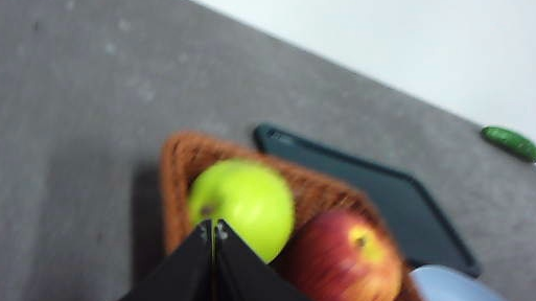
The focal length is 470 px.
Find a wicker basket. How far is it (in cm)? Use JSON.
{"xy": [190, 152], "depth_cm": 33.8}
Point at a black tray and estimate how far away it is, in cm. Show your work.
Location: (420, 227)
Opposite edges: (305, 139), (480, 273)
Apparent size = √((480 - 305)² + (273 - 139)²) = 220 px
Actual size ≈ 24.2 cm
Distance = focal length × actual size / apparent size = 470 × 24.2 / 220 = 51.7 cm
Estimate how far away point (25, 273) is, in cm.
27.0
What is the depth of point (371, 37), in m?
0.89
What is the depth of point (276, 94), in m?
0.66
